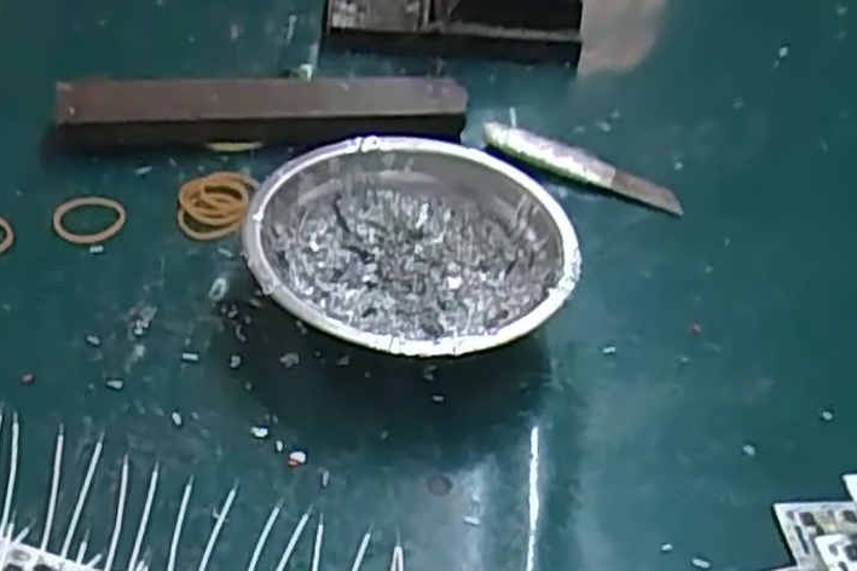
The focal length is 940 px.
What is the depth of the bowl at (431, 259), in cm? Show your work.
Edge pixels: (242, 246), (580, 246)
Real span ~ 13.4 cm
Span in pixels = 580 - 242 = 338 px
Depth = focal length * real span / span in pixels = 940 * 13.4 / 338 = 37.3 cm
